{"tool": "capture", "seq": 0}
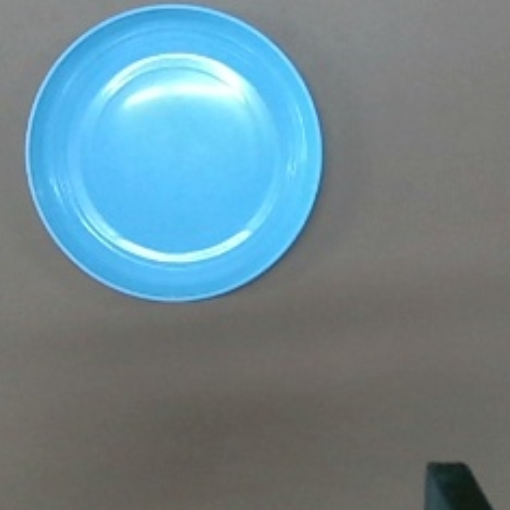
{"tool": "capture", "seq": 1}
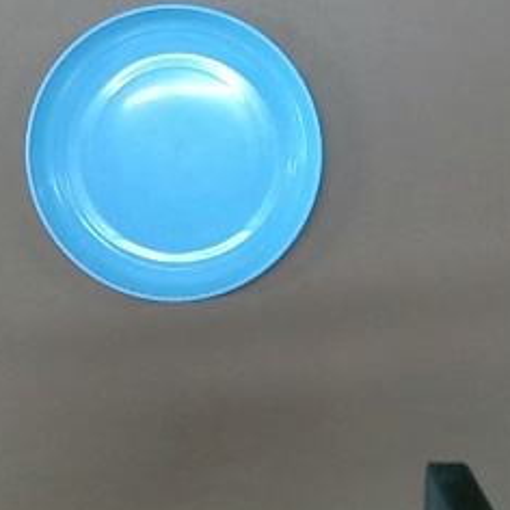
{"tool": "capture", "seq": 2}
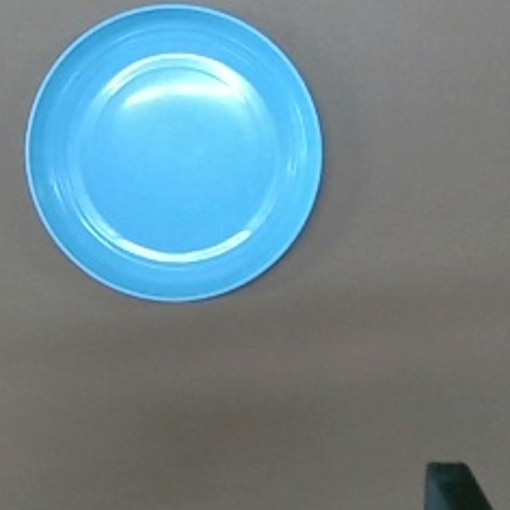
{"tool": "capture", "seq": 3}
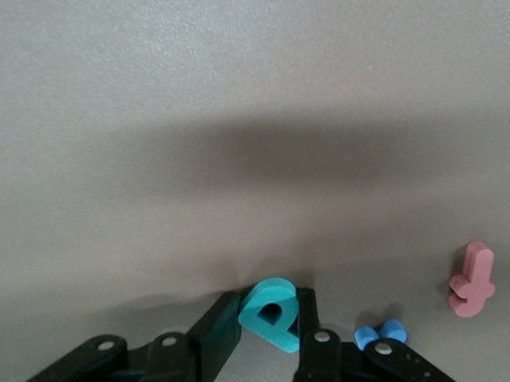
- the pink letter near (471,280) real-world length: 3 centimetres
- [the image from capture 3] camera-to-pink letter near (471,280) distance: 16 centimetres
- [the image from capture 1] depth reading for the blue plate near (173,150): 58 centimetres
